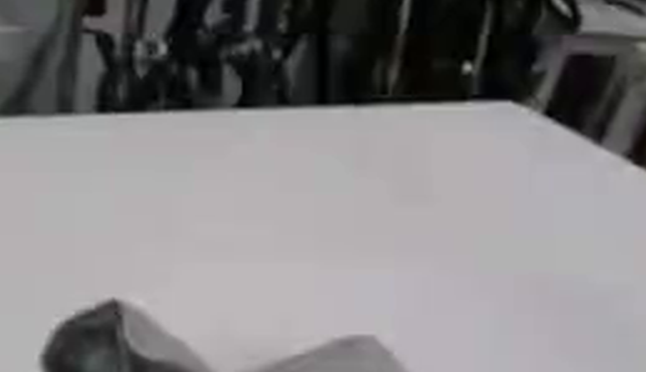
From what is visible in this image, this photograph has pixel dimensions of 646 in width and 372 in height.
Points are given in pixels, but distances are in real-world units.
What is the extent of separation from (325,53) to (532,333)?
109.8 cm

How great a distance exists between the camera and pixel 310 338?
44.8 centimetres

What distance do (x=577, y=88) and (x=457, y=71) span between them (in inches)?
31.57

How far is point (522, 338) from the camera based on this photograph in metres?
0.51

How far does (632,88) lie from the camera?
161.2cm

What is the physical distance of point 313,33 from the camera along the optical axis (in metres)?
1.54

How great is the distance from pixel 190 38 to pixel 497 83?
690 mm

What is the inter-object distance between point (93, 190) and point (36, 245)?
0.274 ft

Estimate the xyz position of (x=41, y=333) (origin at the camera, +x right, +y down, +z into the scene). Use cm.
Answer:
(-14.0, 7.2, 39.0)

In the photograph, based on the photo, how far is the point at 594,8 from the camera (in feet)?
6.35

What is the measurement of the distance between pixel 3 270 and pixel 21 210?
0.219ft

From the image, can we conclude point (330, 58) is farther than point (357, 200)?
Yes

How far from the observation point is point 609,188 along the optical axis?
2.637 feet

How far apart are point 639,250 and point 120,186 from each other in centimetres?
41.2

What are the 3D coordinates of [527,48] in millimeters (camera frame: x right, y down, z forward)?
(374, -250, 1672)

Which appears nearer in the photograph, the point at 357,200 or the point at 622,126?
the point at 357,200

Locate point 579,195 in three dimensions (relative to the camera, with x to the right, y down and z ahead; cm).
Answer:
(22.1, 1.2, 76.8)

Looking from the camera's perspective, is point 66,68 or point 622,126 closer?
point 66,68

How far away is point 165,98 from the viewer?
1.23m

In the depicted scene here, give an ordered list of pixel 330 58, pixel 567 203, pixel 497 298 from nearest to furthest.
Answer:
pixel 497 298 < pixel 567 203 < pixel 330 58

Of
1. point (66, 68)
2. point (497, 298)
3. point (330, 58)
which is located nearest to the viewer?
point (497, 298)

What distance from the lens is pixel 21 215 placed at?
48.3 cm

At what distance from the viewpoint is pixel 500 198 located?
70.9 cm
